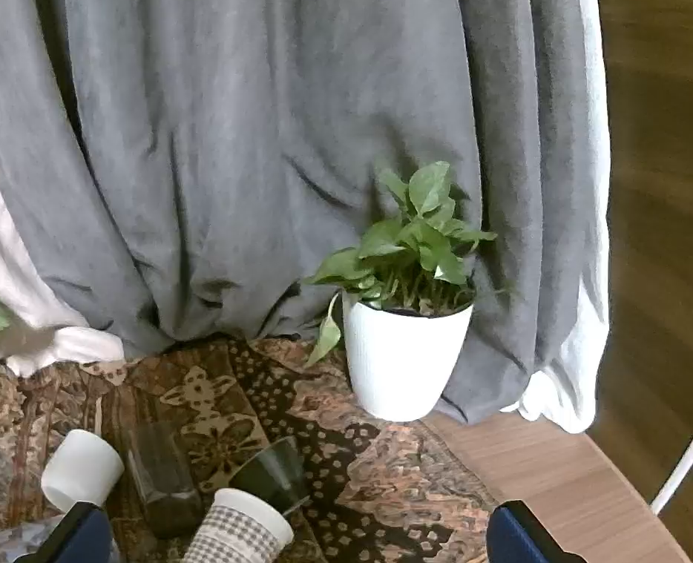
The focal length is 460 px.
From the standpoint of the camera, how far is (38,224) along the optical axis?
468 millimetres

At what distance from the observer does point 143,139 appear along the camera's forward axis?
422 millimetres

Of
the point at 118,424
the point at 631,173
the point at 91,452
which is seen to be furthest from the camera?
the point at 118,424

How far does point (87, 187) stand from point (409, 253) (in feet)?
1.074

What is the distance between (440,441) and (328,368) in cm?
17.9

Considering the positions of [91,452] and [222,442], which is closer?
[91,452]

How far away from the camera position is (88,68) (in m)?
0.358

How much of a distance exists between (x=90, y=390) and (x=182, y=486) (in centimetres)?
27.4

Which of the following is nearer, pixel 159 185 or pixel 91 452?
pixel 91 452

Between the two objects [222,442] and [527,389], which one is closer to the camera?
[222,442]

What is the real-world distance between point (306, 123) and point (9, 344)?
0.458 metres

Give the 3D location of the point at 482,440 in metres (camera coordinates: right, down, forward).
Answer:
(0.161, 0.176, 0.491)

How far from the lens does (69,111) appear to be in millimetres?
392

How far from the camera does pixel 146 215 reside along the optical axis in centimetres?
45.7

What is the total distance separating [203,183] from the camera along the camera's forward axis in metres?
0.440

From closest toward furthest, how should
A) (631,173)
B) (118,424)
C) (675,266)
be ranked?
(675,266) < (631,173) < (118,424)

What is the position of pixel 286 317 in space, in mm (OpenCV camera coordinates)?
(-77, 46, 579)

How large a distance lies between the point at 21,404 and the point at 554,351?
2.235 ft

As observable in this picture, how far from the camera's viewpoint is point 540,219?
1.362 feet

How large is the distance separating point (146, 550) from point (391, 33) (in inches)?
20.88

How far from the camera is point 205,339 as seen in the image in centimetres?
59.2

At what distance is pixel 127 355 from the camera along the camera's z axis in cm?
54.3

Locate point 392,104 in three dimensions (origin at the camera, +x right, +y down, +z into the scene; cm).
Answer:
(4.9, -18.0, 43.8)
